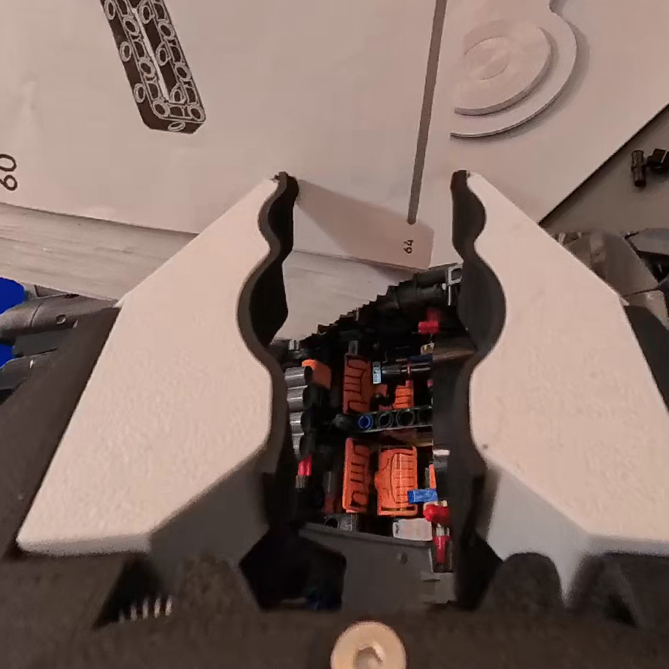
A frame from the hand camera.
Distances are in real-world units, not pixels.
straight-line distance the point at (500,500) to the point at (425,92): 91 millimetres.
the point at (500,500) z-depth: 71 millimetres.
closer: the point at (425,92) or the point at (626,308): The point at (626,308).
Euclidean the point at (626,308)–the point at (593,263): 74 millimetres.
